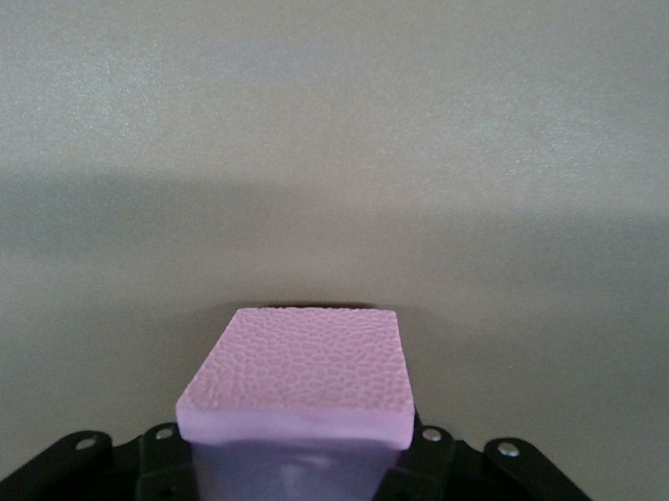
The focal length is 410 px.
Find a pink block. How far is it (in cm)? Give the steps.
Pixel: (309, 375)
Edges: (196, 374), (407, 380)
Size in pixels = sqrt((407 - 196)**2 + (380 - 374)**2) = 211 px
Physical size ~ 5.8 cm
Distance = focal length * physical size / size in pixels = 410 * 5.8 / 211 = 11.3 cm
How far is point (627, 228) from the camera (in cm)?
15.8
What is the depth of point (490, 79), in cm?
14.6
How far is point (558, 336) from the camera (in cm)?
16.7
